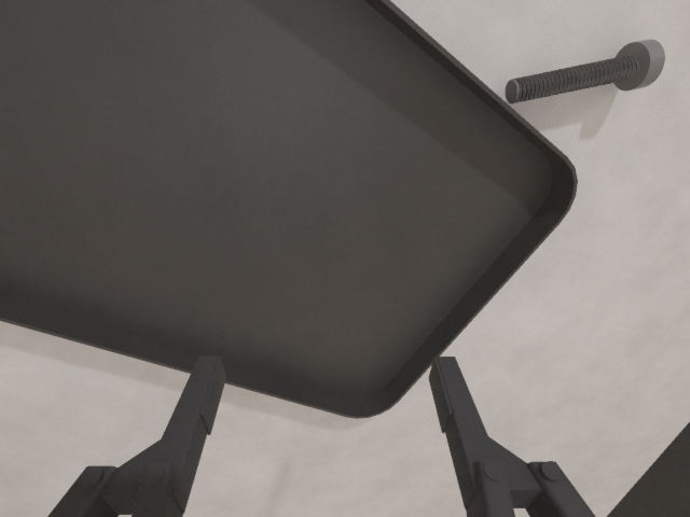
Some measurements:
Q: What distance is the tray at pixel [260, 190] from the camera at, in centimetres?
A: 19.4cm
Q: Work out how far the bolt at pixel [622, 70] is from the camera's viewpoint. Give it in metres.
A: 0.183m
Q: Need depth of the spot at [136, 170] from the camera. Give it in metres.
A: 0.178m
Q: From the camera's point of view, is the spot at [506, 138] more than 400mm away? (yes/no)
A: No
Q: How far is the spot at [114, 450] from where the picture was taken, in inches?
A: 10.8in
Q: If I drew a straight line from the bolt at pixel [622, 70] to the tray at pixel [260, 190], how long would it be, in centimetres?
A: 19.5cm
